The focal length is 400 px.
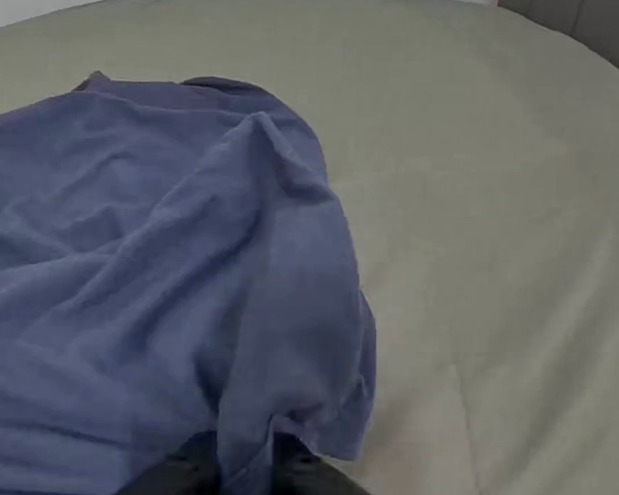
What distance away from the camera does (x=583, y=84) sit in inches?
18.19

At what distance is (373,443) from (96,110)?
0.30 metres

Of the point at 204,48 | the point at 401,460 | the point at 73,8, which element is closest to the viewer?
the point at 401,460

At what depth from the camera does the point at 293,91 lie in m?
0.37

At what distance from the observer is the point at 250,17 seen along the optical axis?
1.842ft

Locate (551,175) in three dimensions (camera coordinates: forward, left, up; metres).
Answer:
(0.314, -0.216, 0.064)

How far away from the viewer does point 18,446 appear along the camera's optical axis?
0.405ft

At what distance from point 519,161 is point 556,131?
100 mm

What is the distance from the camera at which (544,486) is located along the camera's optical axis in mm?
158

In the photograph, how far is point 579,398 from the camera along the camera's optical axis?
18.9cm

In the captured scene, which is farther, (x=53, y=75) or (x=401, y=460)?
(x=53, y=75)

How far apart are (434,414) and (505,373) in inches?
2.00

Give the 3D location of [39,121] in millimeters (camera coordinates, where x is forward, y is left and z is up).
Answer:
(268, 219, 108)

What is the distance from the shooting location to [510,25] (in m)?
0.64

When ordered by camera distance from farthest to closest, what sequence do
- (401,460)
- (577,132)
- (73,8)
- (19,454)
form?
(73,8)
(577,132)
(401,460)
(19,454)

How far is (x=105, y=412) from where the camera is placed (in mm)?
137

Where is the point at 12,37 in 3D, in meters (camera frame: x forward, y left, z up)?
(0.572, 0.571, 0.433)

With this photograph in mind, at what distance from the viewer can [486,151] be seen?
327 mm

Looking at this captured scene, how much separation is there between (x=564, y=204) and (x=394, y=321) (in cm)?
19.8

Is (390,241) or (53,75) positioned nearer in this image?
(390,241)

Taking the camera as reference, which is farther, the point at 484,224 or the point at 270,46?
the point at 270,46

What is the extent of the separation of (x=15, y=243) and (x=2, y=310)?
59mm

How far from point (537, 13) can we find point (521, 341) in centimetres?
84.7
